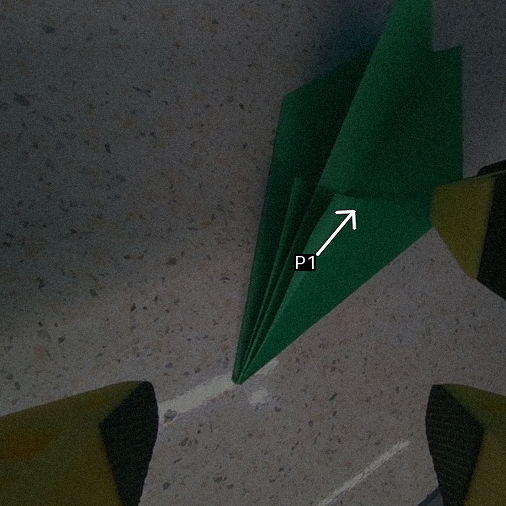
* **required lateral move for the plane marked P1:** right
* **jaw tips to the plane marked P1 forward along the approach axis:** 11.5 cm
